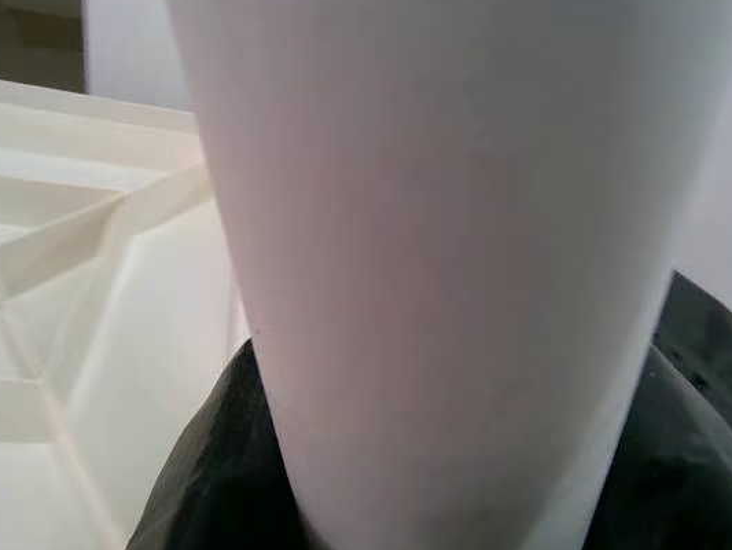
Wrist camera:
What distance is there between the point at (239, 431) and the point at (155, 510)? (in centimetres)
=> About 1 centimetre.
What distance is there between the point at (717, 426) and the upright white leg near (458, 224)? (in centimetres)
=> About 4 centimetres.
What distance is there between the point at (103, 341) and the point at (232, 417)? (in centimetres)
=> About 19 centimetres.
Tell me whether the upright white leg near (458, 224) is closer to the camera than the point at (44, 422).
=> Yes.
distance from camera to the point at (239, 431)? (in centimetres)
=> About 6 centimetres.
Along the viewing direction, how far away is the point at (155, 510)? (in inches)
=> About 2 inches.
